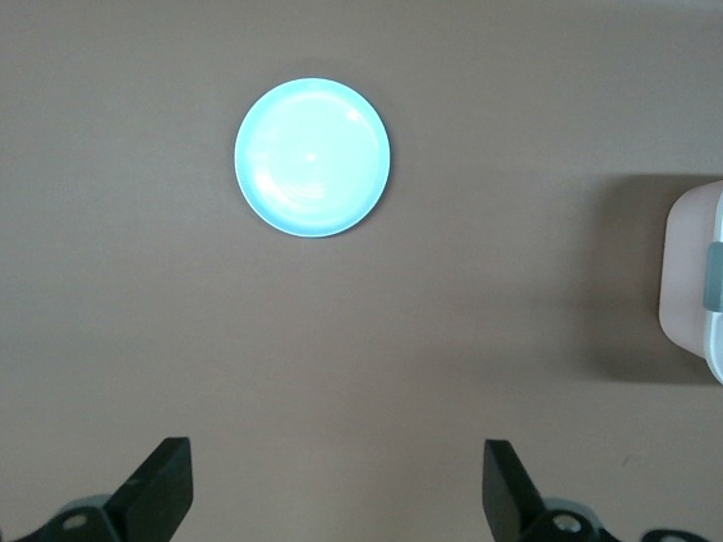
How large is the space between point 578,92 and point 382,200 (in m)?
0.27

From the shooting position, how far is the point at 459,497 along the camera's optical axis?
2.075 ft

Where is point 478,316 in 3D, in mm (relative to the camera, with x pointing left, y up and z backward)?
(-145, -56, -613)

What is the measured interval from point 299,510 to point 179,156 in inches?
18.85

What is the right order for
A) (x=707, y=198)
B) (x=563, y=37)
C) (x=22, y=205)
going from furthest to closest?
(x=22, y=205) > (x=563, y=37) > (x=707, y=198)

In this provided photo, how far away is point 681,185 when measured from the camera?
59.0 centimetres

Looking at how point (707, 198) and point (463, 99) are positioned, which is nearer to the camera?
point (707, 198)

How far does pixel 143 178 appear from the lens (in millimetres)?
618

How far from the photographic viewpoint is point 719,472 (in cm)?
61.4

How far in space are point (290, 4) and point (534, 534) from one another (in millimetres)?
631

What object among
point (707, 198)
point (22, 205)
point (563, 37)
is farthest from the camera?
point (22, 205)

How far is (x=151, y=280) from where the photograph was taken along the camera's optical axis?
24.74 inches

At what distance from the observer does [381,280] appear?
616 mm

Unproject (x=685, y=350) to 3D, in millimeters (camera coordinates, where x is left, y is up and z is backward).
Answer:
(-404, -100, -605)

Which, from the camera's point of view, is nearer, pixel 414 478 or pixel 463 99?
pixel 463 99

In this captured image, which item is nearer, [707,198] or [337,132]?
[707,198]

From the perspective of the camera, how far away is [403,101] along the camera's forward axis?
59.8 cm

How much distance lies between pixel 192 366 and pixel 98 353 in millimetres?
123

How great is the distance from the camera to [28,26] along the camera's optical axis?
0.61 m

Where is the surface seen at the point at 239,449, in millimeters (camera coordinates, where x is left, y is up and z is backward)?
(159, -232, -641)

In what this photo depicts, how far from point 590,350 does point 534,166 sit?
23.9 centimetres

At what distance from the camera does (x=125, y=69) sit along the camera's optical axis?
0.61 m

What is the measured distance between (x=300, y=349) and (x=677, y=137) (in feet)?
1.72
